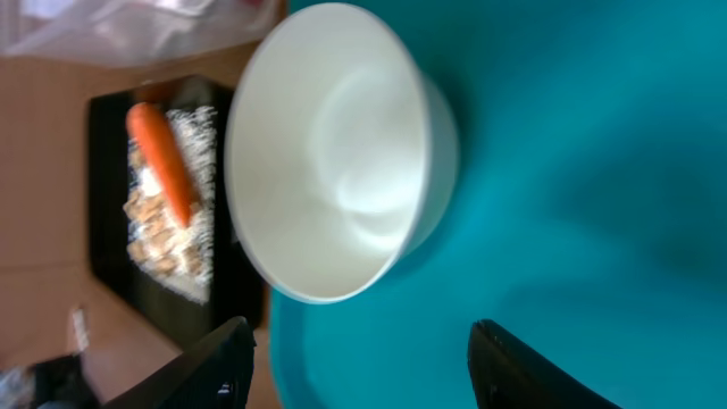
Pixel [172, 140] appears at a camera distance of 32.3 cm.
From the camera's viewpoint, the closer of pixel [526, 102] and pixel [233, 52] is pixel [526, 102].
In camera coordinates, pixel [90, 55] has a depth of 34.8 cm.
Seen from the camera, pixel [343, 386] lies at a depth of 21.3 cm.
Measured from the camera, pixel [174, 49] is 33.0 cm away.
Pixel [411, 102] sits 17.1 cm from the camera.
